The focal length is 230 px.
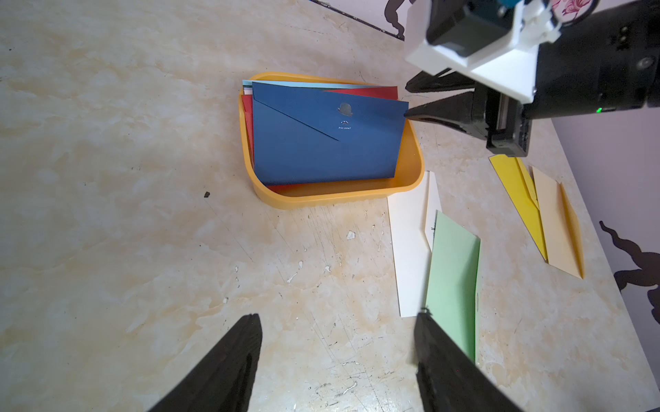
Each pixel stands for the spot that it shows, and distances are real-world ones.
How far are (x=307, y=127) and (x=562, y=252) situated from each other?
58.5 centimetres

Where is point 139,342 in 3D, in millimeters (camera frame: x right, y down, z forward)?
(-179, 127, 214)

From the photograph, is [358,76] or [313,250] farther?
[358,76]

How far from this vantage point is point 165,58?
31.2cm

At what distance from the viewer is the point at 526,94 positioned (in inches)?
6.05

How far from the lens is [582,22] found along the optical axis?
14.4cm

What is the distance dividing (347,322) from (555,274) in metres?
0.454

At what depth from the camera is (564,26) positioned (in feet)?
0.489

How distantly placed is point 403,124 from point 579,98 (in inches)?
8.17

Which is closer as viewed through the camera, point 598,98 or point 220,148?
point 598,98

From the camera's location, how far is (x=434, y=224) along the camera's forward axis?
38.7 centimetres

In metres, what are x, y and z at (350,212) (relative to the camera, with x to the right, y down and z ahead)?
(0.027, 0.021, 0.337)

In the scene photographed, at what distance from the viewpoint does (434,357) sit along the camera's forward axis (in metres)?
0.077

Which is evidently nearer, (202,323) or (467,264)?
(202,323)

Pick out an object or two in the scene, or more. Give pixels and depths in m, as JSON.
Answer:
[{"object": "navy envelope", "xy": [321, 150], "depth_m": 0.293}, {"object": "counter", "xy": [107, 178], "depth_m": 0.245}, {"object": "cream envelope", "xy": [407, 249], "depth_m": 0.351}, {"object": "red envelope", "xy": [368, 92], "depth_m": 0.317}, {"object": "box", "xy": [343, 198], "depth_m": 0.266}]

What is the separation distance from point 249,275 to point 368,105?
24.8 centimetres

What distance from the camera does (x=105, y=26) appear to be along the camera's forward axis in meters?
0.296

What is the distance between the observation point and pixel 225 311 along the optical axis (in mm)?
245
